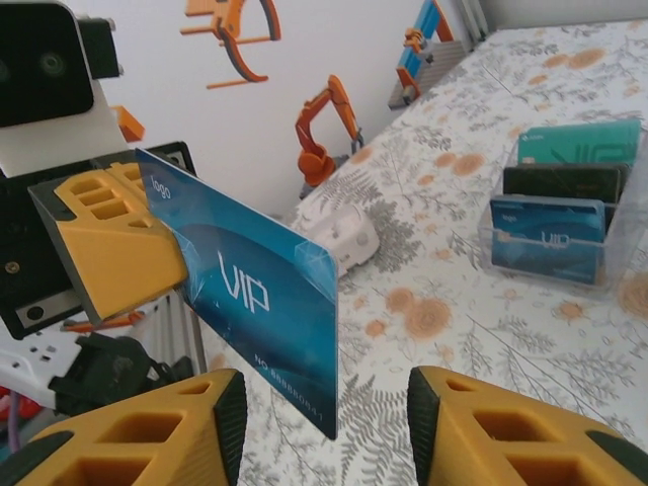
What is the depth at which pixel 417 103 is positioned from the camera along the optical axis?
0.684m

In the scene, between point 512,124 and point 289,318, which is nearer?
point 289,318

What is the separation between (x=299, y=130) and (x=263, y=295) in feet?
2.192

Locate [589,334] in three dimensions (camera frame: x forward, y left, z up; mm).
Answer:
(289, -194, -68)

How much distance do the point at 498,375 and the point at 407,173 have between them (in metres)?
0.324

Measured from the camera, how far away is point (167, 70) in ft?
1.987

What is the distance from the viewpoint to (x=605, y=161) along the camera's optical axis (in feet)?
1.030

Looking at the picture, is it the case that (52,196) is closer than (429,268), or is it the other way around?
(52,196)

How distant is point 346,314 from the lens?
44.9 centimetres

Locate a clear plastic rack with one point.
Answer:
(547, 258)

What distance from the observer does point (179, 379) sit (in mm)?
532

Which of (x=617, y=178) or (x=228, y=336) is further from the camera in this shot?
(x=617, y=178)

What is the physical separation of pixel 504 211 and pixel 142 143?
54.7 cm

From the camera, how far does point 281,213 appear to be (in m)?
0.778

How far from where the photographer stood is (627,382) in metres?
0.258

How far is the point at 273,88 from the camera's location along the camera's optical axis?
2.225ft

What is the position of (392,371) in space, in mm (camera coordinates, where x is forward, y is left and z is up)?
(366, -62, -118)

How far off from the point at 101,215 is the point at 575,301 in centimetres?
33.0
